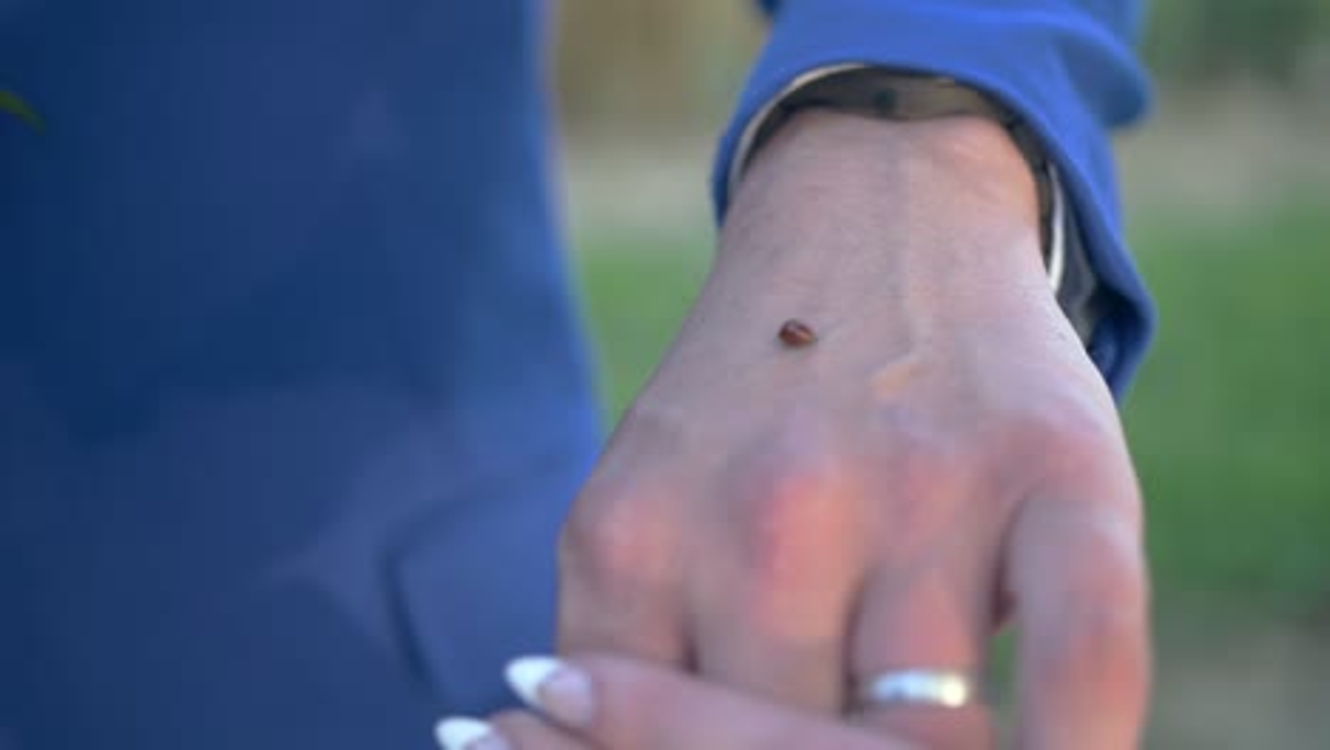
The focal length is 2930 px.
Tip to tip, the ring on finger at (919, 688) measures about 2.0 cm.
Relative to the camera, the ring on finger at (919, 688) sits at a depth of 49.0 cm.
